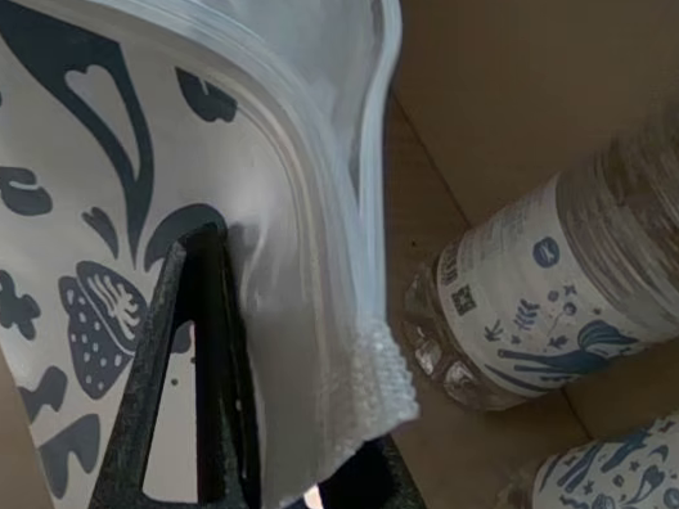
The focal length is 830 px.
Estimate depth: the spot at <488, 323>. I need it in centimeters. I'd estimate 31.9 centimeters.
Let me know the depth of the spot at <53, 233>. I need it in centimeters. It's 14.4 centimeters away.
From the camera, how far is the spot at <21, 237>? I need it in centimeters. 14.9 centimeters or so.
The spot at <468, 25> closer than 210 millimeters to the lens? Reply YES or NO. NO
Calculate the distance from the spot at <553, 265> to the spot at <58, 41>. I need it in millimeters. Around 214 millimeters.
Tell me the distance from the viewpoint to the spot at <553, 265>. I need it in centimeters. Depth: 30.1 centimeters.
